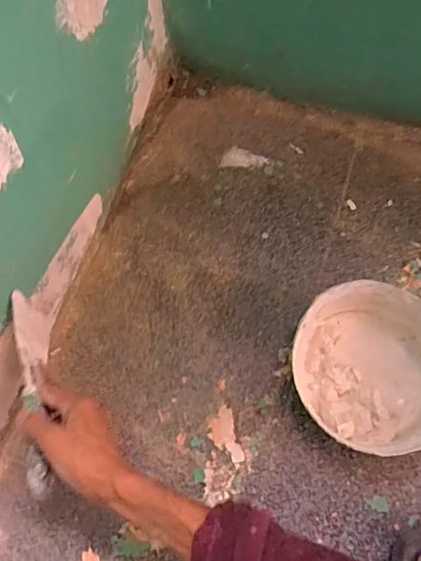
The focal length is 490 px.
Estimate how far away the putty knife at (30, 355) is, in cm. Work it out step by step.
Opposite edges: (22, 293), (41, 500)
Actual size across the line of sight ~ 21.8 cm
Size in the image = sqrt((41 - 22)**2 + (500 - 293)**2) = 208 px
Depth = focal length * actual size / size in the image = 490 * 21.8 / 208 = 51.4 cm
